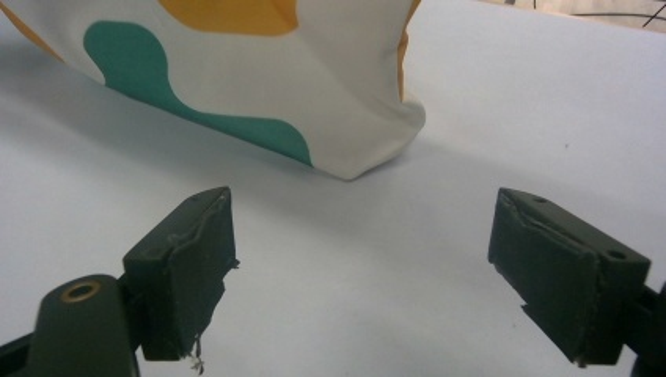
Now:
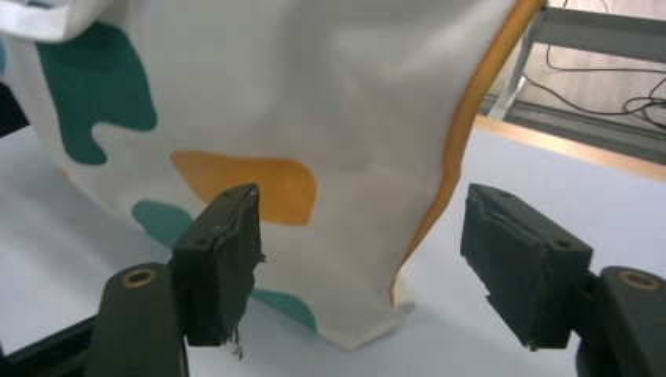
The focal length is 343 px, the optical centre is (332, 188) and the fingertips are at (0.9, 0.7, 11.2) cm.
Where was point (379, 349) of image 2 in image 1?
[382, 179]
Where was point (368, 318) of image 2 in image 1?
[370, 139]
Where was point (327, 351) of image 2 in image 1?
[321, 184]
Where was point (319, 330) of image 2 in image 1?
[313, 160]
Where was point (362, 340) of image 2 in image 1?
[363, 166]
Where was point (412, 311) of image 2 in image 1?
[420, 129]
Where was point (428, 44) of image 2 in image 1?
out of view
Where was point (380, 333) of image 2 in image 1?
[385, 158]
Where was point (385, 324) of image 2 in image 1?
[390, 146]
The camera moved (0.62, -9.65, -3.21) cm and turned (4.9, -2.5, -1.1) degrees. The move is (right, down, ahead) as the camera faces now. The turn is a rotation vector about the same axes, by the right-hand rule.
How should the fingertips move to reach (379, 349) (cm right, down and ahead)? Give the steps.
Match in image 1: (382, 179)
Lens distortion: small
Corrected for the turn = (382, 179) rotated by (-4.9, 2.5, 1.1) degrees = (397, 210)
Disparity in y = 210 − 349 = -139 px
Pixels from centre = 210 − 188 = 22 px
Depth = (focal length × move down − pixels from centre × move ahead) ÷ disparity = (343 × (-9.65) − 22 × (-3.21)) ÷ (-139) = (-3309.95 − (-70.62)) ÷ (-139) = -3239.33 ÷ (-139) = 23.3 cm
Right of the camera ≈ 3.2 cm
Down from the camera ≈ 11.1 cm
Offset = (right, down, depth) − fingertips = (3.2, 11.1, 23.3) − (0.9, 0.7, 11.2) = (2.3, 10.4, 12.1) cm
Between the fingers? no
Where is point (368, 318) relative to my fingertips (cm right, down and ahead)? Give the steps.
Match in image 1: (370, 139)
Lens distortion: small
Corrected for the turn = (370, 139) rotated by (-4.9, 2.5, 1.1) degrees = (386, 169)
Disparity in y = 169 − 318 = -149 px
Pixels from centre = 169 − 188 = -19 px
Depth = (focal length × move down − pixels from centre × move ahead) ÷ disparity = (343 × (-9.65) − (-19) × (-3.21)) ÷ (-149) = (-3309.95 − 60.99) ÷ (-149) = -3370.94 ÷ (-149) = 22.6 cm
Right of the camera = (x − centre x) × depth ÷ focal length = (368 − 332) × 22.6 ÷ 343 = 2.4 cm
Down from the camera = (y − centre y) × depth ÷ focal length = (318 − 188) × 22.6 ÷ 343 = 8.6 cm
Offset = (right, down, depth) − fingertips = (2.4, 8.6, 22.6) − (0.9, 0.7, 11.2) = (1.5, 7.9, 11.4) cm
Between the fingers? no
